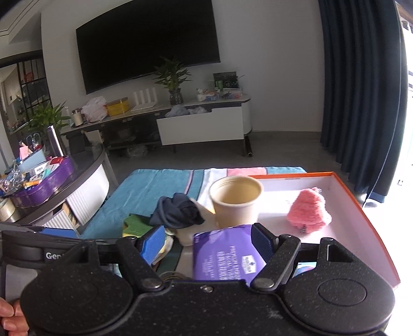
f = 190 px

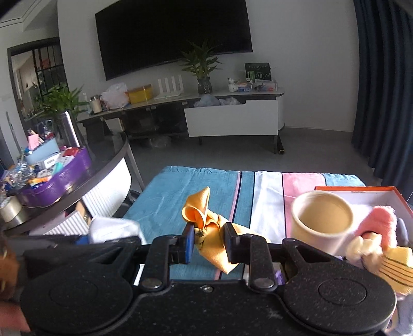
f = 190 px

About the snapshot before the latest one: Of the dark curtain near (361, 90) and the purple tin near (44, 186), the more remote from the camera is the dark curtain.
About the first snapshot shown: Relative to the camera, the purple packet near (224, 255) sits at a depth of 24 centimetres.
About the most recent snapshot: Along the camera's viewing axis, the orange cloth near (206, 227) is 14 centimetres out.
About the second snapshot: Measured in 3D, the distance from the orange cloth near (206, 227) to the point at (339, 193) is 32 centimetres.
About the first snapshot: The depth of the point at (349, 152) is 97 centimetres.
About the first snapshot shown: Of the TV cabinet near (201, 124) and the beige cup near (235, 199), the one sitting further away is the TV cabinet.
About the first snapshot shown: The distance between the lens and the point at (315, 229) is 30 centimetres.
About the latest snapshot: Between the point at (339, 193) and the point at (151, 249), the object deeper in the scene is the point at (339, 193).
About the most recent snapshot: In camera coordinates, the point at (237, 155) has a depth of 134 centimetres.
